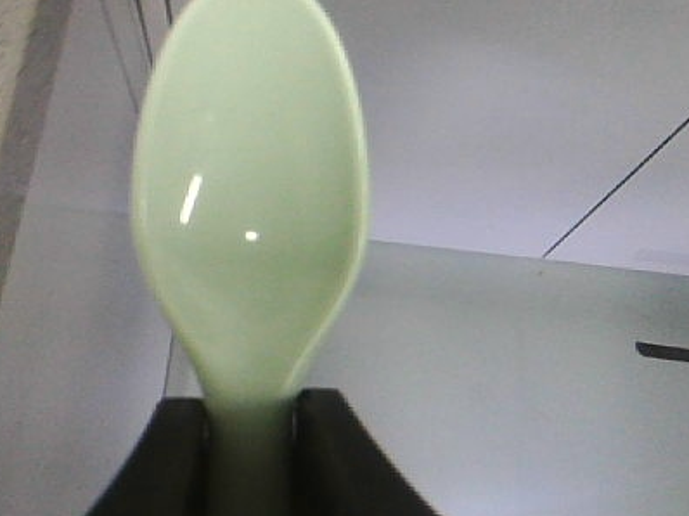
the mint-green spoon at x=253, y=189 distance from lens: 132 millimeters
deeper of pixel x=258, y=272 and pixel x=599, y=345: pixel x=599, y=345
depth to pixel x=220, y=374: 117 millimeters
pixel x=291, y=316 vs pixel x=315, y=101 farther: pixel x=315, y=101
